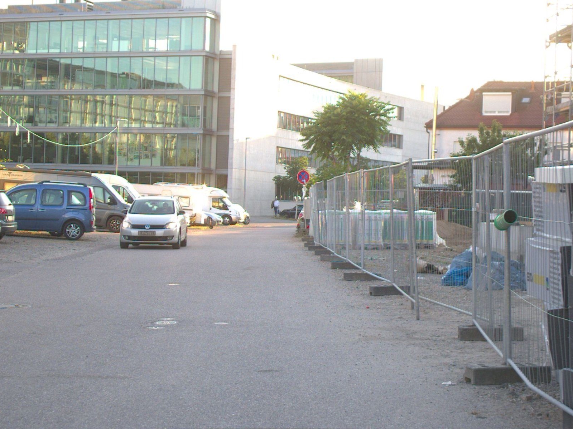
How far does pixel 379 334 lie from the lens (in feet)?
44.7

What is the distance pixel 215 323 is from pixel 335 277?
8.53 m

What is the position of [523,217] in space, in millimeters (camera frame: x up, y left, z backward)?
(-25, -1816, -9430)

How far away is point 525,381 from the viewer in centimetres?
992

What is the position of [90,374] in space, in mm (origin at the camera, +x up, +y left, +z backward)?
(-1344, 1649, -10314)

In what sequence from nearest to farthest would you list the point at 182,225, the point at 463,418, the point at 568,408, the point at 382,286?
the point at 568,408 < the point at 463,418 < the point at 382,286 < the point at 182,225

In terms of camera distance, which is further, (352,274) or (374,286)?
(352,274)

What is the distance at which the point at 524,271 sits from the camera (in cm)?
956

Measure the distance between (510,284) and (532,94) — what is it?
6448cm

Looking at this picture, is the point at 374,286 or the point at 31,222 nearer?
the point at 374,286

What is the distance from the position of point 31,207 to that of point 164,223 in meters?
5.77

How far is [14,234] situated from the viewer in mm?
34175

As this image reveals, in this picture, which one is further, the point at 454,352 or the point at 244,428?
the point at 454,352

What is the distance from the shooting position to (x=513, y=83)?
75105 millimetres

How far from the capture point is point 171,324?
1452 centimetres

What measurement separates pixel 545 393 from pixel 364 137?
44.3 metres

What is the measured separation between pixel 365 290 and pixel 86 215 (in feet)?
69.4

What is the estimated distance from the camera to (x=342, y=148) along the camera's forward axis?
55100 millimetres

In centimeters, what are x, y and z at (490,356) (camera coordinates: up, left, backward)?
(-136, -196, -1184)

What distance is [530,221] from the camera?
929cm

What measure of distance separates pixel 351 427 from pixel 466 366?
329 centimetres

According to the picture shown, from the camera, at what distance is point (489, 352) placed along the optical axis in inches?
480

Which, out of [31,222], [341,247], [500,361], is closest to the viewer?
[500,361]
